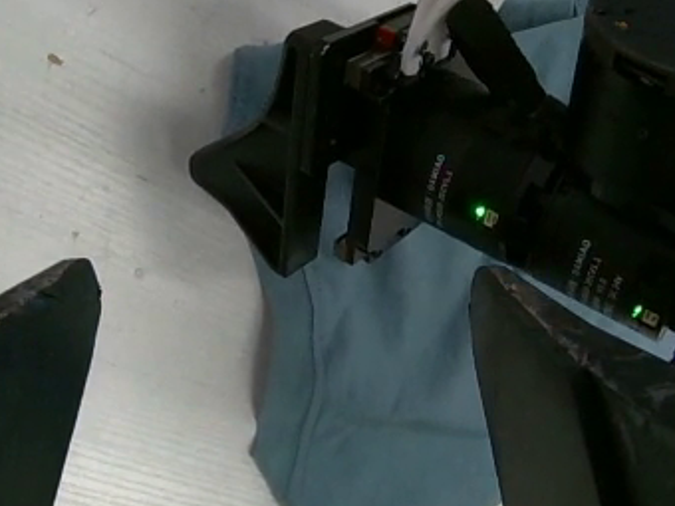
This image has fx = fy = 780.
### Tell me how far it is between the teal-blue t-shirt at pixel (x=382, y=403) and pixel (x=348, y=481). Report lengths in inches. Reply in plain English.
Around 1.7 inches.

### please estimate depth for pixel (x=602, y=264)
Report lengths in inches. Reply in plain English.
About 9.6 inches from the camera.

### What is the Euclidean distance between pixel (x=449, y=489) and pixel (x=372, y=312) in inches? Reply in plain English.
Looks like 4.4 inches.

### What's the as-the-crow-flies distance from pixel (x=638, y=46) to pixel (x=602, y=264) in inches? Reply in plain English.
3.1 inches or so.

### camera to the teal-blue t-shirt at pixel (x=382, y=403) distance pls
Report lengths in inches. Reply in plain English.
Somewhere near 16.9 inches.

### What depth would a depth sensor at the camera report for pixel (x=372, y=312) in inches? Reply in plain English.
Somewhere near 16.7 inches.

